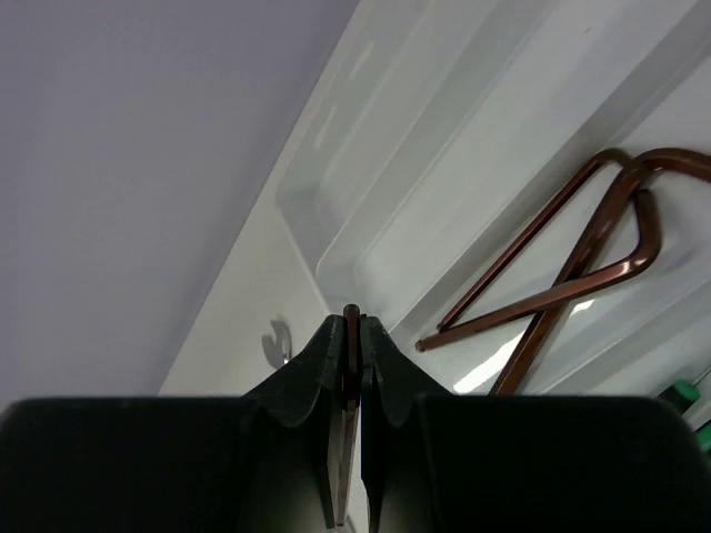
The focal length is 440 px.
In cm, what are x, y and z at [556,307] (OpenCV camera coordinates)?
(10.3, 2.1, 22.0)

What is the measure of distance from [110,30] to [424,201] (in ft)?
0.853

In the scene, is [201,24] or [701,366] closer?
[701,366]

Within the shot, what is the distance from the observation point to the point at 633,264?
18.7 cm

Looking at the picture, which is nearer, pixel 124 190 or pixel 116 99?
pixel 116 99

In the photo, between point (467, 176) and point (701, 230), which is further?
point (467, 176)

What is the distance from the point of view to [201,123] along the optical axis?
15.90 inches

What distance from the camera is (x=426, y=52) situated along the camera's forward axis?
30.4cm

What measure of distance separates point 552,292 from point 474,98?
129 mm

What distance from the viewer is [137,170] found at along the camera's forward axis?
41.4 cm

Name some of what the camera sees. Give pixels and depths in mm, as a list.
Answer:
- thin brown hex key (351,315): 139 mm

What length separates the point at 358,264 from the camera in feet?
1.143

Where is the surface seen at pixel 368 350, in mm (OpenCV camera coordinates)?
(4, 22, 112)

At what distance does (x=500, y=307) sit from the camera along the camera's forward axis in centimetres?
25.5

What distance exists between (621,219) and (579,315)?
51mm

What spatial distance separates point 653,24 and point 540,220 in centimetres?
10.0

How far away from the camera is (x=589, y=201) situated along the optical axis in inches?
8.59

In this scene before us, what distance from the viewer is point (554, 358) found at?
22.9cm
